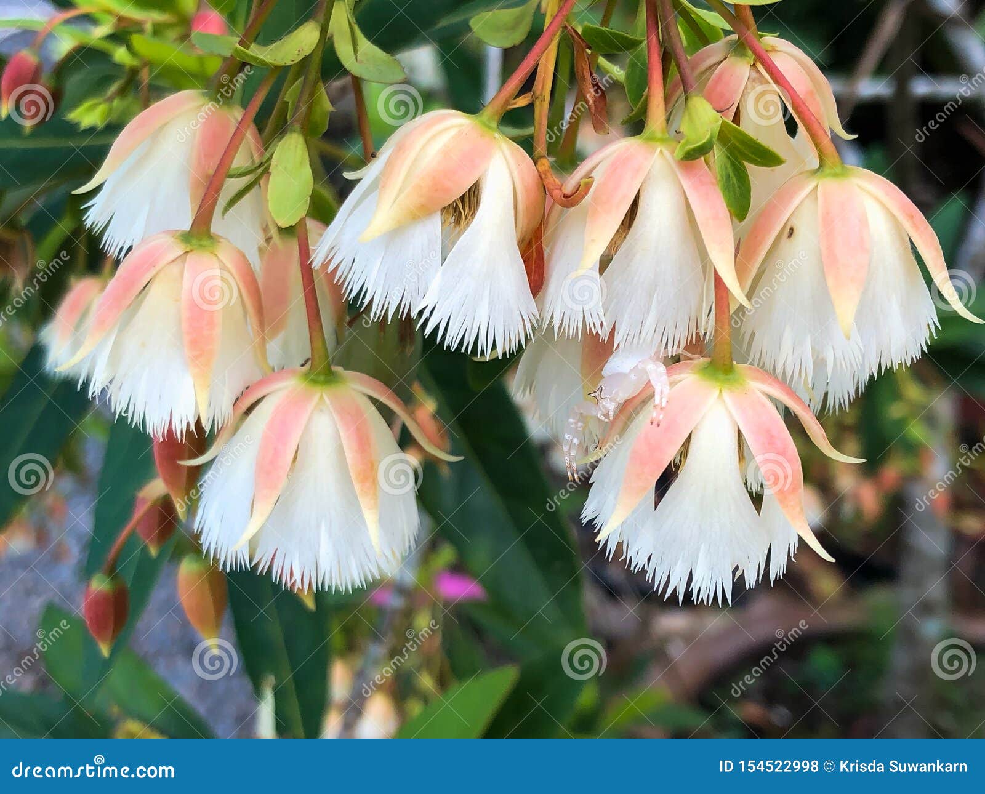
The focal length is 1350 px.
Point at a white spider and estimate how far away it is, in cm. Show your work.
Location: (615, 394)
Opposite edges: (562, 449), (657, 357)
Apparent span = √((657 − 562)² + (449 − 357)²) = 132 px
Real span ≈ 1.4 cm
Depth = focal length × real span ÷ apparent span = 1350 × 1.4 ÷ 132 = 14.3 cm
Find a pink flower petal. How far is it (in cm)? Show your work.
Location: (773, 455)
Opposite edges: (740, 386), (828, 562)
Apparent span = √((828 − 740)² + (562 − 386)²) = 197 px
Real span ≈ 2.0 cm
Depth = focal length × real span ÷ apparent span = 1350 × 2.0 ÷ 197 = 13.7 cm
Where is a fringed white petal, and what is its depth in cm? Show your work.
Location: (801, 318)
Opposite edges: (795, 210), (819, 407)
Apparent span = √((819 − 795)² + (407 − 210)²) = 198 px
Real span ≈ 2.1 cm
Depth = focal length × real span ÷ apparent span = 1350 × 2.1 ÷ 198 = 14.3 cm
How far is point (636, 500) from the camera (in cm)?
13.6
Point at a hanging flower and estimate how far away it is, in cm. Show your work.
Location: (703, 481)
Opposite edges: (638, 569), (776, 380)
Apparent span = √((776 − 638)² + (569 − 380)²) = 234 px
Real span ≈ 2.4 cm
Depth = focal length × real span ÷ apparent span = 1350 × 2.4 ÷ 234 = 13.8 cm
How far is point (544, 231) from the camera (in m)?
0.144
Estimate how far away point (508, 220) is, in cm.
13.7
